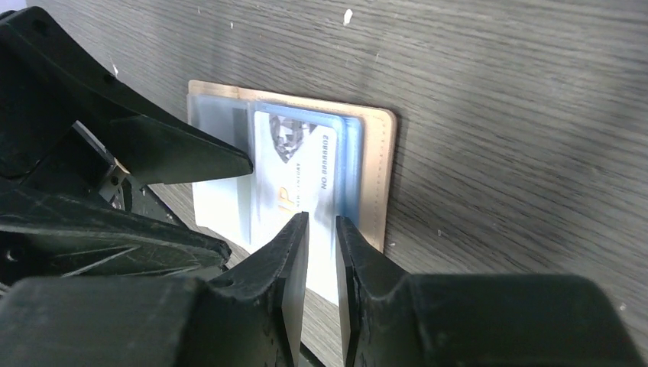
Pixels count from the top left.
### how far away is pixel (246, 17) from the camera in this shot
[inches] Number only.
6.7

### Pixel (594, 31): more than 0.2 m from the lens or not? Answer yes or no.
no

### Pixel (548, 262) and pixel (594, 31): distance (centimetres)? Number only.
6.8

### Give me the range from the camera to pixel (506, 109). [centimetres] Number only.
10.3

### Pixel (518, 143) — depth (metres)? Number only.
0.103

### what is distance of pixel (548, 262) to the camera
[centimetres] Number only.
10.5

